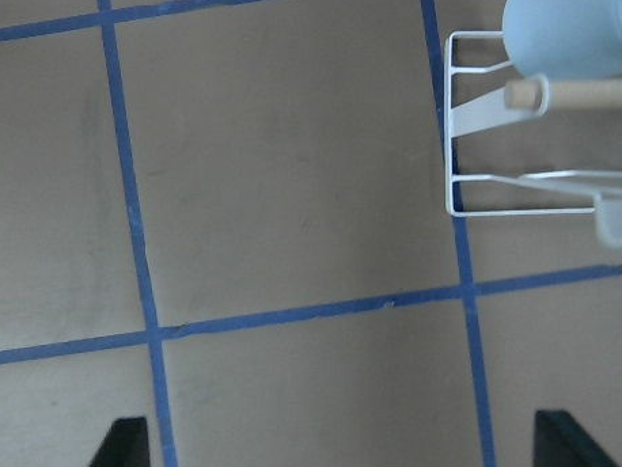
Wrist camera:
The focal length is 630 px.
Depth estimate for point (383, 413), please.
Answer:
Roughly 19.1 in
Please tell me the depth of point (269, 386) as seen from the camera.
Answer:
Roughly 19.0 in
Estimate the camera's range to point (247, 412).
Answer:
Roughly 19.0 in
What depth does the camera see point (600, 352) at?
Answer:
Roughly 19.1 in
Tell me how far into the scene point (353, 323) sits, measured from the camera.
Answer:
Roughly 18.9 in
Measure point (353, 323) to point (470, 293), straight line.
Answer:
Roughly 3.5 in
